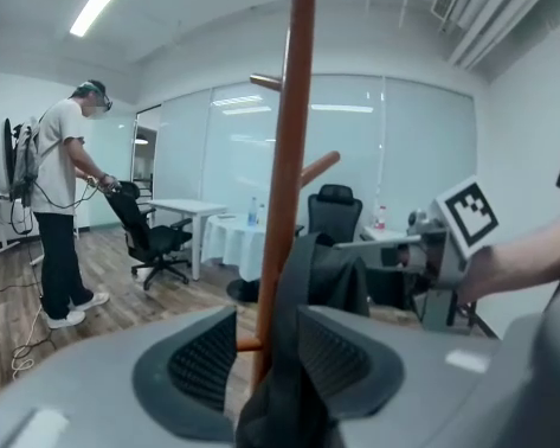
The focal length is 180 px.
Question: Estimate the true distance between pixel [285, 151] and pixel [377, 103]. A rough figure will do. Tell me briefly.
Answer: That's roughly 2.2 m.

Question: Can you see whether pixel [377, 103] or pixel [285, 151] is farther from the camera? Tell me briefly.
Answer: My answer is pixel [377, 103].

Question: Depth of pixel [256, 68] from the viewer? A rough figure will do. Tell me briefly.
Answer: I'd say 1.9 m.

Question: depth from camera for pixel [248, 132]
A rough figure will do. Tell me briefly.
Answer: Pixel [248, 132] sits about 2.1 m away.

